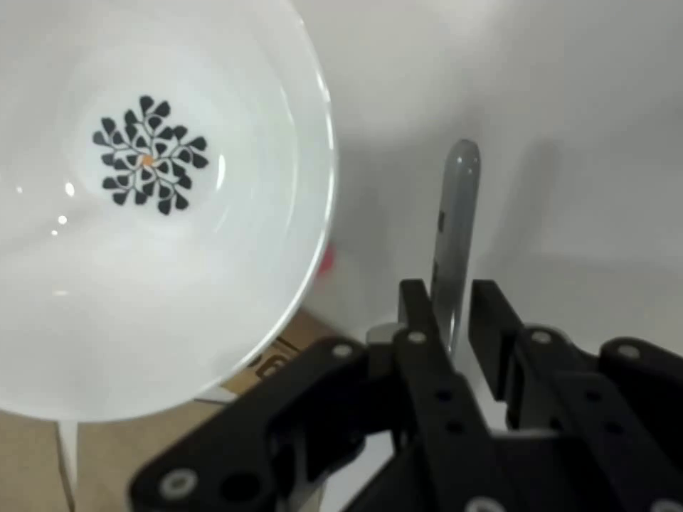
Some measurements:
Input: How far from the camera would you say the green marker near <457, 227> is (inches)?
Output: Roughly 6.6 inches from the viewpoint.
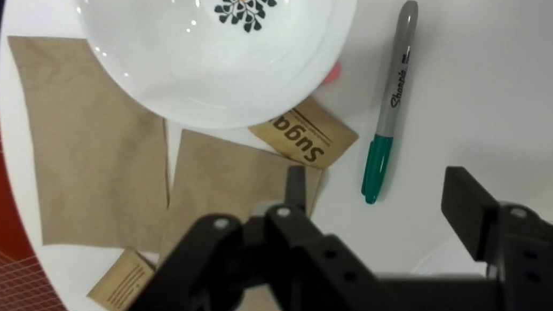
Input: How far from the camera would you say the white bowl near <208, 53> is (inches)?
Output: Roughly 10.2 inches from the viewpoint.
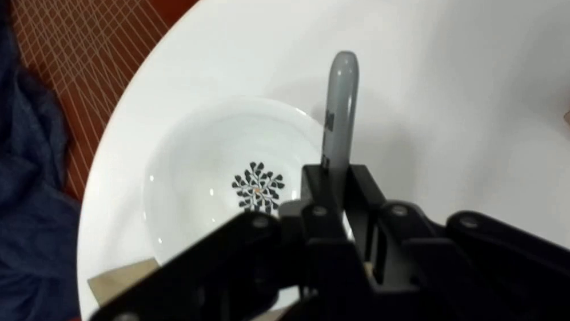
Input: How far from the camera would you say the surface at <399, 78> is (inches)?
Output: Roughly 12.9 inches from the viewpoint.
